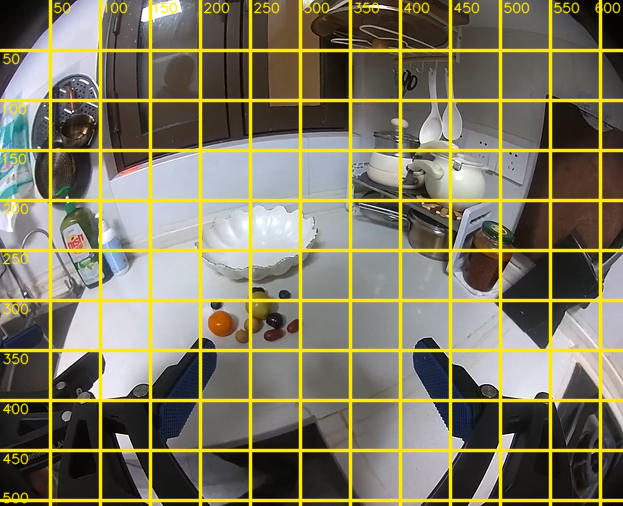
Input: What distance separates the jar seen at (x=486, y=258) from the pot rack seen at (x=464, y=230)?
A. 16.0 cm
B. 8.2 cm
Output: B. 8.2 cm
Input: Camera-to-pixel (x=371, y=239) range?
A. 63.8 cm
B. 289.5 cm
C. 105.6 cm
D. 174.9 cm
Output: A. 63.8 cm
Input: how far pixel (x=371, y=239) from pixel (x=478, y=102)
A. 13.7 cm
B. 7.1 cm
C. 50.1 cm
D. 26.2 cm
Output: C. 50.1 cm
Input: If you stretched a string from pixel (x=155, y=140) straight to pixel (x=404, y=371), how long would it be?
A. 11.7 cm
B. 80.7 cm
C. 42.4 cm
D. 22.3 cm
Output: B. 80.7 cm
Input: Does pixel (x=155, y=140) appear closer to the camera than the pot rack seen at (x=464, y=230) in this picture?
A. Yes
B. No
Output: B. No
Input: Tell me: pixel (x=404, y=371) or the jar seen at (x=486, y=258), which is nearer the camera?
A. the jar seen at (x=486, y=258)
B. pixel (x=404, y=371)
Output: B. pixel (x=404, y=371)
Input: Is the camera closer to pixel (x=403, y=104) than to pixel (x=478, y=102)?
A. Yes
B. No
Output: B. No
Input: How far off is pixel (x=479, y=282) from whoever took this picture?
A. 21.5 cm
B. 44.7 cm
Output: B. 44.7 cm
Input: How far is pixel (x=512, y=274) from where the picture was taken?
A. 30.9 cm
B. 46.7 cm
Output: B. 46.7 cm
